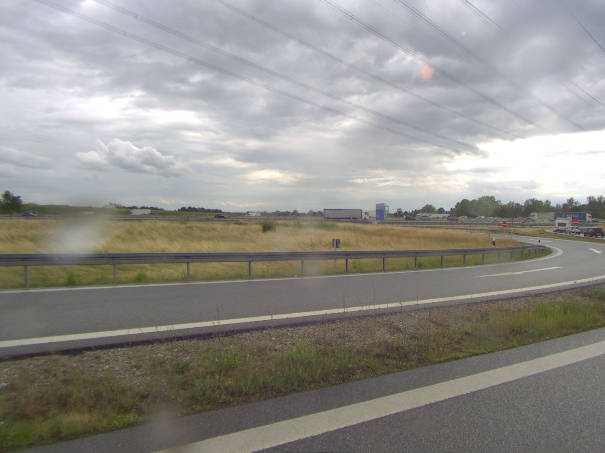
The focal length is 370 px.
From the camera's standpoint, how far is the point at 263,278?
36.7 feet

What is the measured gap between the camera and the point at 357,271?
13.1 m

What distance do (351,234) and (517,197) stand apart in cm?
3316

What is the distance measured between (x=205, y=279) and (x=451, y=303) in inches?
267

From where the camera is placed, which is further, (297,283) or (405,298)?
(297,283)

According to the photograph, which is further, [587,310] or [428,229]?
[428,229]

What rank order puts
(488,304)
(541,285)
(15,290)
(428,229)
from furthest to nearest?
(428,229)
(541,285)
(15,290)
(488,304)

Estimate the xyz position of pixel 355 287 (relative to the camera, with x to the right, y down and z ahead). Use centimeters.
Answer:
(133, 148, 923)

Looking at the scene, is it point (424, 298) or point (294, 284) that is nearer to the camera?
point (424, 298)

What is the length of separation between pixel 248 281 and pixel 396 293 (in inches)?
164

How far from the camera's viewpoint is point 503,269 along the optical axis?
1384 centimetres

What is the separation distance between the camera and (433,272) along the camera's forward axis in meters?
13.0

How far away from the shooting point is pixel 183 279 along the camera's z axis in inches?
411

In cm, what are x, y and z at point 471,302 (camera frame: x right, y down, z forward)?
(347, 151, 745)

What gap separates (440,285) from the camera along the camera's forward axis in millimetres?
9562

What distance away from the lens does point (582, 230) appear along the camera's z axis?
161ft

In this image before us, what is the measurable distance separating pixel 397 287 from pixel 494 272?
5.85m

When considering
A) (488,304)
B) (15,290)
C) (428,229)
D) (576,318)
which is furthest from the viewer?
(428,229)

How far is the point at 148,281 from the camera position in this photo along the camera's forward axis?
33.1 feet

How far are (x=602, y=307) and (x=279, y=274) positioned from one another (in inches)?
333

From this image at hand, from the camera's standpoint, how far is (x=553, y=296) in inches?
296

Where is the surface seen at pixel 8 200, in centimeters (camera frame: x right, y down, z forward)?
(-5487, -473, 7298)

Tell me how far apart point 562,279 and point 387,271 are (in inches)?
206
